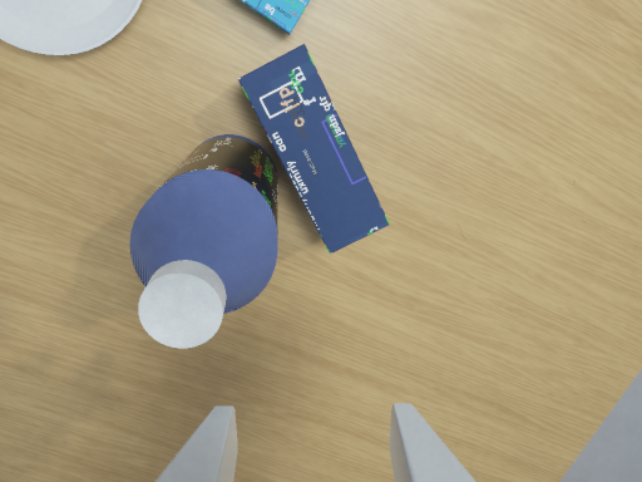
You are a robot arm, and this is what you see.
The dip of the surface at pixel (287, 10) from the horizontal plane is 0°.
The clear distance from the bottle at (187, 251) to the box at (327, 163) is 0.011 metres.
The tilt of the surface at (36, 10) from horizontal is 0°.
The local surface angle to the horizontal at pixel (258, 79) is 0°.
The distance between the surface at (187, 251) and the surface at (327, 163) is 0.134 metres.
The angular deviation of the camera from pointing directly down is 19°.
